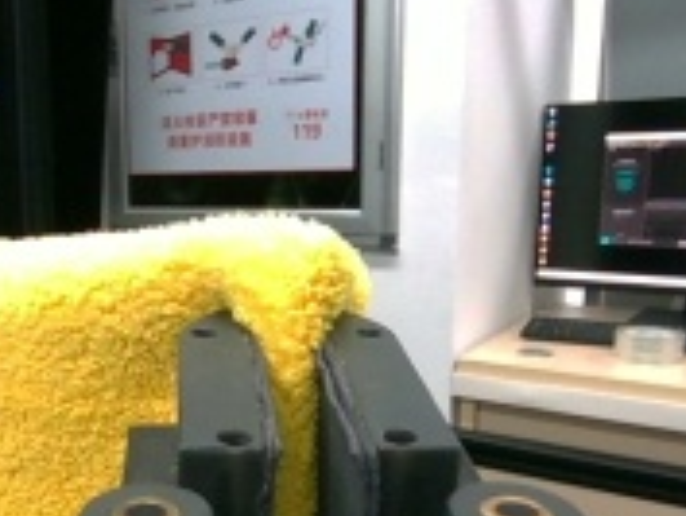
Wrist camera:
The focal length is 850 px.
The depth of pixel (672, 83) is 1.87 meters.
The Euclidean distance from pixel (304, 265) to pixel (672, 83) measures 1.91 meters.
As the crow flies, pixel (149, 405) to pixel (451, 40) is 1.33 meters.
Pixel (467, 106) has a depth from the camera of 1.41 meters.
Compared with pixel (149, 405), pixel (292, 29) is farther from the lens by 1.37 meters.
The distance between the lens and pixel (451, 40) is 1.39 meters.
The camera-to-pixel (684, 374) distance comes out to 1.36 meters.
